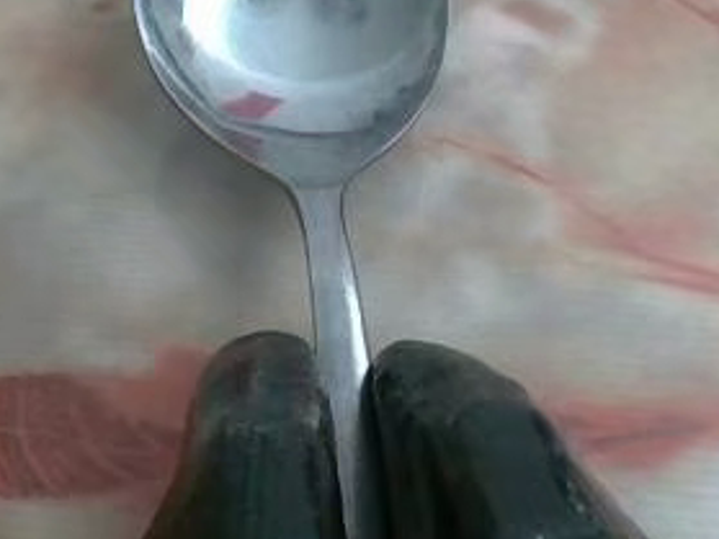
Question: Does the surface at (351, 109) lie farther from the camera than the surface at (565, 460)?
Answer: yes

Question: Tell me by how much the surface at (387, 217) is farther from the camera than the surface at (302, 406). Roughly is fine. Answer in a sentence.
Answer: Depth difference is 4 cm.

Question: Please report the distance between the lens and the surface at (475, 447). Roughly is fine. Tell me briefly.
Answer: 8 cm, roughly.

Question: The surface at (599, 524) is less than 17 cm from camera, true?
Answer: yes

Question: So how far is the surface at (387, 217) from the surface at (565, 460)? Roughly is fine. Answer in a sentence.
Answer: I'd say 5 cm.

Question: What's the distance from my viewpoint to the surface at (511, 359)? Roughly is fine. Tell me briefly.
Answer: 12 cm or so.

